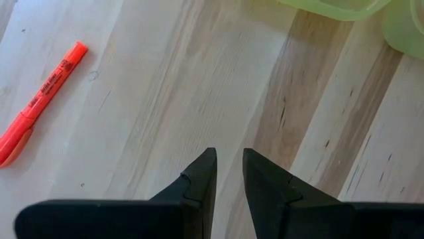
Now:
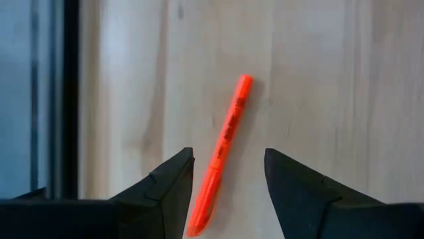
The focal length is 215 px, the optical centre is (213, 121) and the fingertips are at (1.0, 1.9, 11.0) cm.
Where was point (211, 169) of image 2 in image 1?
[21, 116]
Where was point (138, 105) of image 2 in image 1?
out of view
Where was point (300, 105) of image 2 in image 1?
[119, 86]
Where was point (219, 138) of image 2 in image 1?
[38, 90]
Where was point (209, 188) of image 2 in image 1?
[14, 131]
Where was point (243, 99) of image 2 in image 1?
[70, 63]
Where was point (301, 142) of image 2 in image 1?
[109, 117]
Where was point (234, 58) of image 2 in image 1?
[79, 24]
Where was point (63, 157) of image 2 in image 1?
out of view
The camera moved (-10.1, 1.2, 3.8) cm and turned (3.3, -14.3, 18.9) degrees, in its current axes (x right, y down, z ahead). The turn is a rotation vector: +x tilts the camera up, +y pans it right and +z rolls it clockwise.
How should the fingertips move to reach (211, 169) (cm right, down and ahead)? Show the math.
Match in image 1: (21, 116)
Lens distortion: small
Corrected for the turn = (21, 116) rotated by (-3.3, 14.3, -18.9) degrees = (108, 173)
Disparity in x = 108 − 211 = -103 px
Pixels from centre = 108 − 213 = -105 px
Depth = (focal length × move right − pixels from centre × move ahead) / disparity = (215 × (-10.1) − (-105) × 3.8) / (-103) = (-2171.5 − (-399)) / (-103) = -1772.5 / (-103) = 17.2 cm
Right of the camera = (x − centre x) × depth / focal length = (211 − 213) × 17.2 / 215 = -0.2 cm
Down from the camera = (y − centre y) × depth / focal length = (169 − 121) × 17.2 / 215 = 3.8 cm
From the fingertips = (right, down, depth) − fingertips = (-0.2, 3.8, 17.2) − (1.0, 1.9, 11.0) = (-1.2, 1.9, 6.2) cm
Between the fingers? no
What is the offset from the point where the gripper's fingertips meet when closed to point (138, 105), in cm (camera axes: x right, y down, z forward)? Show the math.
Match in image 1: out of view, so can't triangulate
Depth ≈ 19.6 cm
Right of the camera = (x − centre x) × depth / focal length = (138 − 213) × 19.6 / 215 = -6.8 cm
Down from the camera = (y − centre y) × depth / focal length = (105 − 121) × 19.6 / 215 = -1.5 cm
From the fingertips = (right, down, depth) − fingertips = (-6.8, -1.5, 19.6) − (1.0, 1.9, 11.0) = (-7.8, -3.4, 8.6) cm
Between the fingers? no
